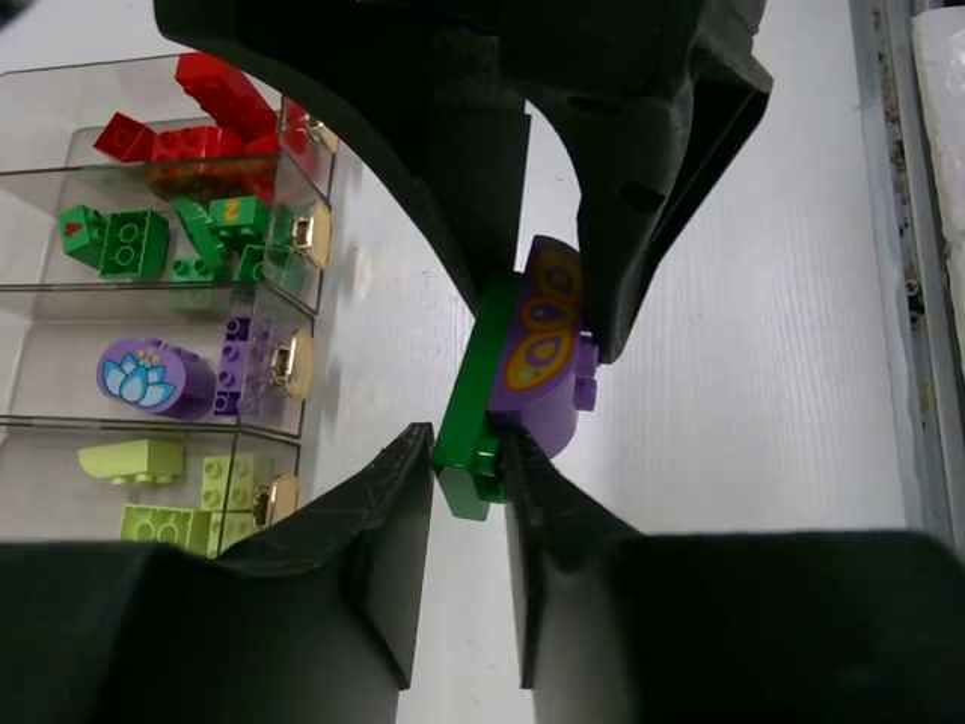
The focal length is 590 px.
To line the green lego at (468, 451) up vertically with the purple lego at (159, 377) in the picture, must the green lego at (468, 451) slide to the right?
Options: yes | no
no
After mirroring the image left-to-right, would the green brick at (82, 225) sit to the right or left of the green lego at (468, 451)?
Options: right | left
right
A robot reported the green brick at (82, 225) as the less distant object compared with the green lego at (468, 451). Was that report accurate?
Options: no | yes
no
As a diptych made by cutting this image in two, which panel omits the purple lego at (159, 377), left or right?
Options: left | right
right
